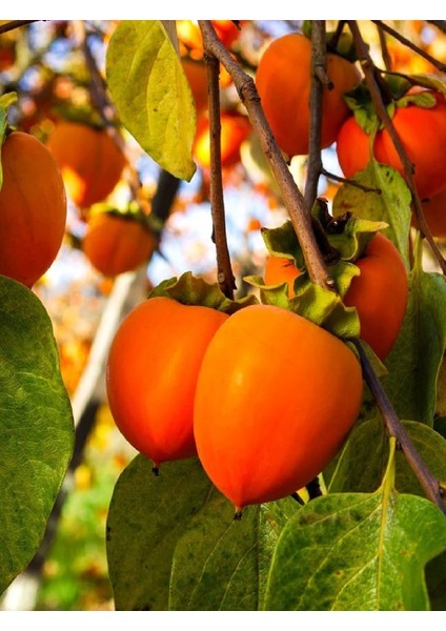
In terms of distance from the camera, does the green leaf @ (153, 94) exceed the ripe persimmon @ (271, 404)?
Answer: Yes.
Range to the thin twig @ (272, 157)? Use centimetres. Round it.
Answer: It's roughly 55 centimetres from the lens.
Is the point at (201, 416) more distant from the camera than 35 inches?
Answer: No.
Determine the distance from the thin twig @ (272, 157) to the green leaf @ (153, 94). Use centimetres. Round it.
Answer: Close to 10 centimetres.
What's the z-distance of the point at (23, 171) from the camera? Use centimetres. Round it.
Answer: Close to 60 centimetres.
